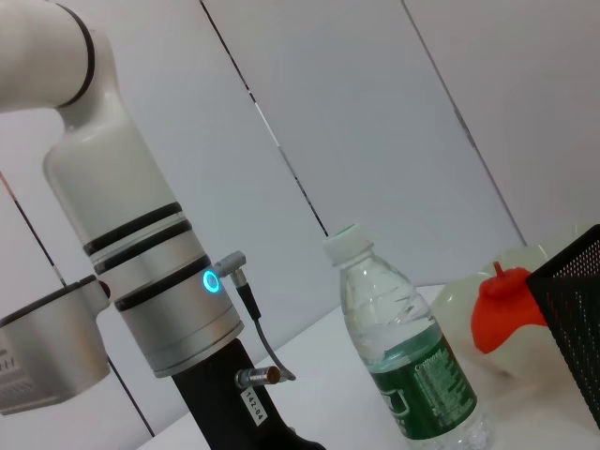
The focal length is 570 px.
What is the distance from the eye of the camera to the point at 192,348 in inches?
13.06

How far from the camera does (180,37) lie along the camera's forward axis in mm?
930

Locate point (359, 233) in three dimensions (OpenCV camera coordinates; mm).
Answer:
(36, 5, 386)

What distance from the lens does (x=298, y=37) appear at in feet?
2.614

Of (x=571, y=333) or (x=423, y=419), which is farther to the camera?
(x=423, y=419)

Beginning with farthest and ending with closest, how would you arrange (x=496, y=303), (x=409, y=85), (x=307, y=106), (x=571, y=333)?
(x=307, y=106) → (x=409, y=85) → (x=496, y=303) → (x=571, y=333)

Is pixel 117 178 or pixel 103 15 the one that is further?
pixel 103 15

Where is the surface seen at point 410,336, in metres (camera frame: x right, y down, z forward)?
(0.069, 0.073, 0.379)

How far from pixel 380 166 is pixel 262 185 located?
24.6 cm

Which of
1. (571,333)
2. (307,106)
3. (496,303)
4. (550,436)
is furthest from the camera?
(307,106)

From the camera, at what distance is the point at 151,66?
905 mm

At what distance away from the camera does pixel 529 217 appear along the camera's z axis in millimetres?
619

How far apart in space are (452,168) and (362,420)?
1.027ft

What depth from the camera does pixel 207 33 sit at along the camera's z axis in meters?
0.949

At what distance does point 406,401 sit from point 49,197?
639mm

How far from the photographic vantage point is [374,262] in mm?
390

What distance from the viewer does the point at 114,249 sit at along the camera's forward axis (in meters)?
0.327

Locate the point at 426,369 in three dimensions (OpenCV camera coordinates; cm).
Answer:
(7.9, 9.5, 37.8)

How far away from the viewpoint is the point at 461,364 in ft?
1.725

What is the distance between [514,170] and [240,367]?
15.50 inches

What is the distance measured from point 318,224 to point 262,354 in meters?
0.240

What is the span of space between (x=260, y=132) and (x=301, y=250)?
0.700ft

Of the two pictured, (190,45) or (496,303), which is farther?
(190,45)
